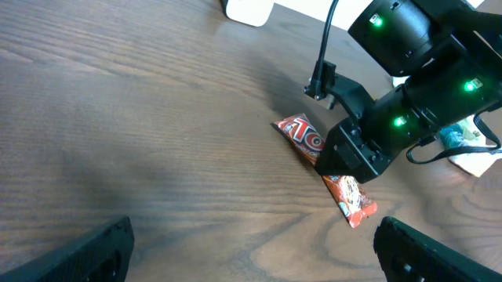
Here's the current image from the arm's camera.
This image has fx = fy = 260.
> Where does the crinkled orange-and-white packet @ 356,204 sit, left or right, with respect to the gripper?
Looks like right.
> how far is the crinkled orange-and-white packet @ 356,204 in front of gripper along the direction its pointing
19.2 centimetres forward.
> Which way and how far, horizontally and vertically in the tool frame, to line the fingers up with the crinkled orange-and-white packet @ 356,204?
Go 13.7 centimetres right and 14.9 centimetres down.
